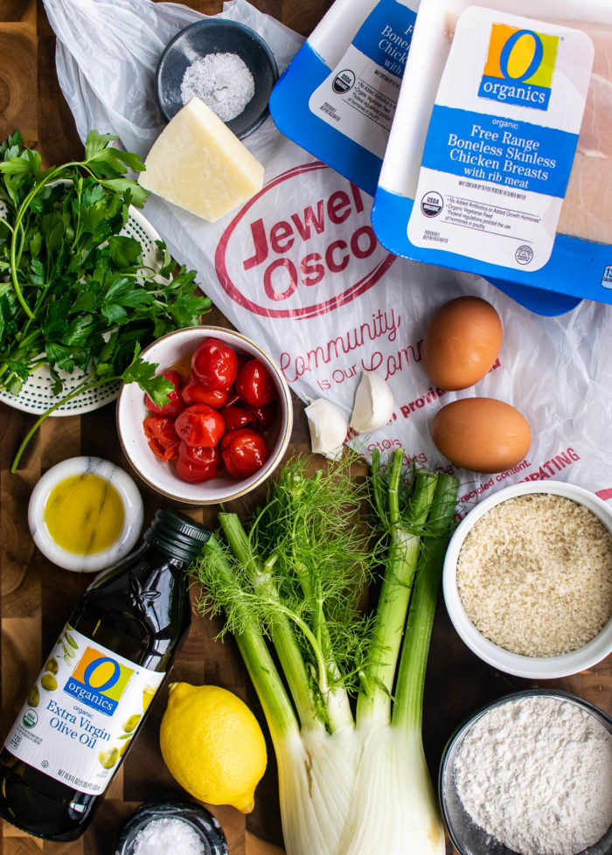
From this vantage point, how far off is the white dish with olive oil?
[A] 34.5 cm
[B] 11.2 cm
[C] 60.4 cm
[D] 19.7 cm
C
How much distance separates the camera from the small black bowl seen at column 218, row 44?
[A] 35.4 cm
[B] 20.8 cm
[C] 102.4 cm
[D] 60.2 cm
D
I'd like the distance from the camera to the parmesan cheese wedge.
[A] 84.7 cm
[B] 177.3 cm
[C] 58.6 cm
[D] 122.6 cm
C
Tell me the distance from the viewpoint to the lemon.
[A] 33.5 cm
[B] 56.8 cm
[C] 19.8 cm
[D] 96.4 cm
B
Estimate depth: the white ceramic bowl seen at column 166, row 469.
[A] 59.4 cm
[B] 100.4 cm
A
